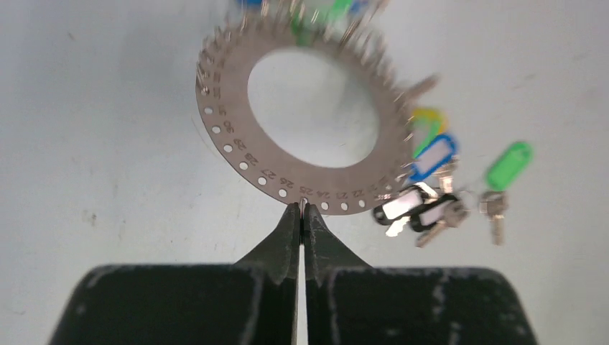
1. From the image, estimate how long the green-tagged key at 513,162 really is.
~5.0 cm.
